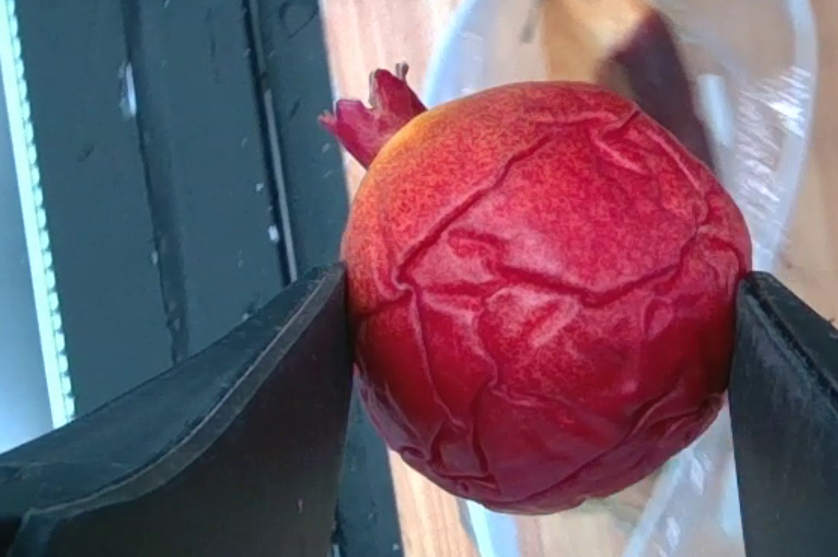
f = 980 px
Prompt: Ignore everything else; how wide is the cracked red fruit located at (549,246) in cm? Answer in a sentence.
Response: Width-wise, the cracked red fruit located at (549,246) comes in at 5.7 cm.

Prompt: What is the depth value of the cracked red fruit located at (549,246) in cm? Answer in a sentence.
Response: From the lens, the cracked red fruit located at (549,246) is about 12.6 cm away.

